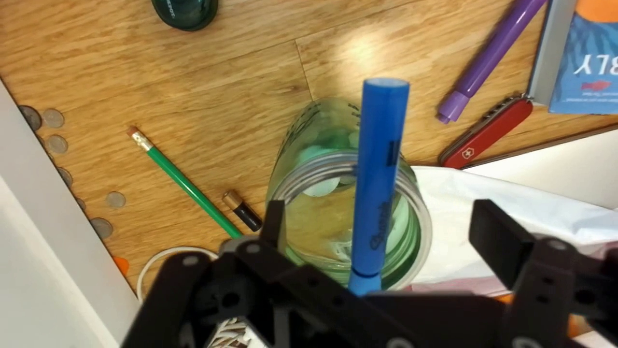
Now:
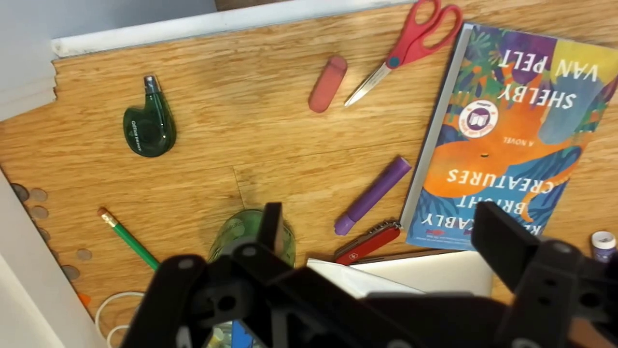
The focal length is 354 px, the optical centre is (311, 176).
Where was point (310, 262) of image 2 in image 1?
[412, 168]
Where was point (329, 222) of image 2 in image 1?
[428, 111]
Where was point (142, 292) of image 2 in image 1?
[190, 246]
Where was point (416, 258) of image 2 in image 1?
[556, 147]
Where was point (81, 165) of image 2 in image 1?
[101, 67]
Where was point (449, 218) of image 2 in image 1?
[616, 60]
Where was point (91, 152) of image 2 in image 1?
[112, 44]
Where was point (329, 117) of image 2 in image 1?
out of view
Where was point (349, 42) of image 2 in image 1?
out of view
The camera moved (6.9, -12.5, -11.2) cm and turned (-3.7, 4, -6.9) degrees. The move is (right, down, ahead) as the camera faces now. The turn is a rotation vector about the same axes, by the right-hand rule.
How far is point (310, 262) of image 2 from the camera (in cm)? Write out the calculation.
Same point in image 1: (412, 168)
Lens distortion: small
Corrected for the turn = (412, 168) rotated by (3.7, -4, 6.9) degrees = (388, 156)
Shift in y = 156 − 262 = -106 px
Pixels from centre = 156 − 176 = -20 px
Depth = (focal length × move down − pixels from centre × move ahead) ÷ shift = (354 × (-12.5) − (-20) × (-11.2)) ÷ (-106) = (-4425 − 224) ÷ (-106) = -4649 ÷ (-106) = 43.9 cm
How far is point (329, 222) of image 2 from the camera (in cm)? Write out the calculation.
Same point in image 1: (428, 111)
Lens distortion: small
Corrected for the turn = (428, 111) rotated by (3.7, -4, 6.9) degrees = (411, 102)
Shift in y = 102 − 222 = -120 px
Pixels from centre = 102 − 176 = -74 px
Depth = (focal length × move down − pixels from centre × move ahead) ÷ shift = (354 × (-12.5) − (-74) × (-11.2)) ÷ (-120) = (-4425 − 828.8) ÷ (-120) = -5253.8 ÷ (-120) = 43.8 cm
